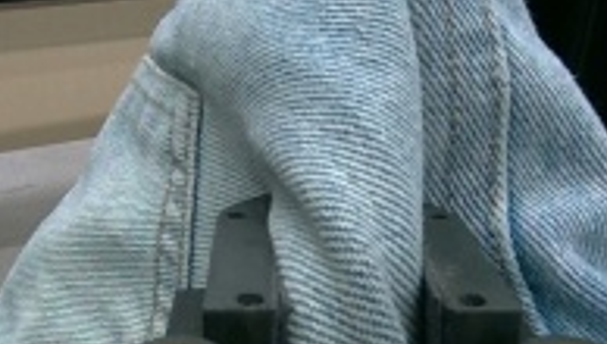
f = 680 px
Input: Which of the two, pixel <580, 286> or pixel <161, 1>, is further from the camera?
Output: pixel <161, 1>
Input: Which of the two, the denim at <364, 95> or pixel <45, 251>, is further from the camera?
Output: pixel <45, 251>
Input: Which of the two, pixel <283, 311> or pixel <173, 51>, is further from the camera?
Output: pixel <173, 51>
